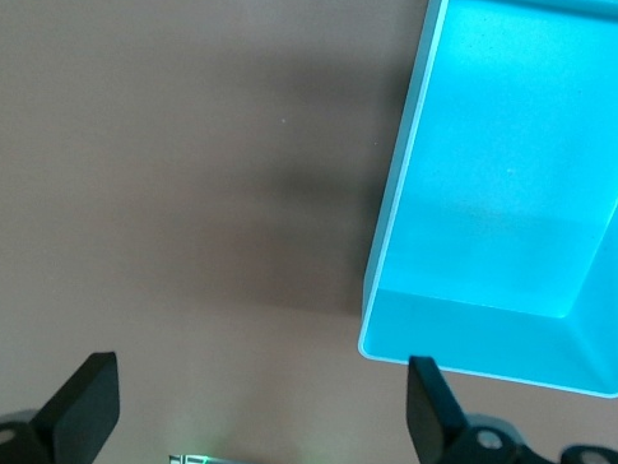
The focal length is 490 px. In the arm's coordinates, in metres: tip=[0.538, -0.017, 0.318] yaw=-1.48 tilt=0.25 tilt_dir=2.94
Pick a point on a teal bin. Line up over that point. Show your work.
Teal bin: at (535, 251)
Where the gripper would land: (309, 133)
Offset right in the image: about 0.226 m
Offset up in the image: about -0.119 m
Image right, in the arm's axes = (cos(yaw), sin(yaw)) = (cos(-1.48), sin(-1.48)) = (0.091, -0.996)
Image up, in the arm's axes = (-sin(yaw), cos(yaw)) = (0.996, 0.091)
Move = offset right * image right + offset up * image up = 0.226 * (0.091, -0.996) + (-0.119) * (0.996, 0.091) = (-0.098, -0.236) m
Goal = tip + move = (0.538, -0.017) + (-0.098, -0.236) = (0.440, -0.253) m
Length of the move = sqrt((-0.098)^2 + (-0.236)^2) = 0.256 m
Lined up to begin with (within 0.02 m)? 0.256 >= 0.02, so no
